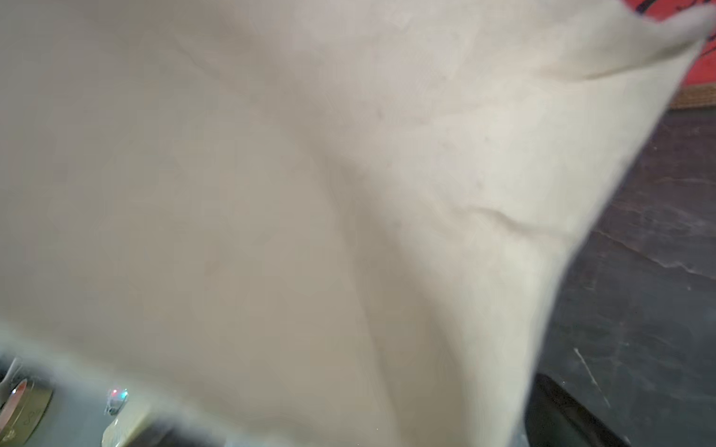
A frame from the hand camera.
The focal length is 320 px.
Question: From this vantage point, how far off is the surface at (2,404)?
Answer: That's 0.625 m.

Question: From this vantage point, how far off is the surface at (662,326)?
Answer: That's 0.129 m.

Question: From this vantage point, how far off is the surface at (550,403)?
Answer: That's 0.081 m.

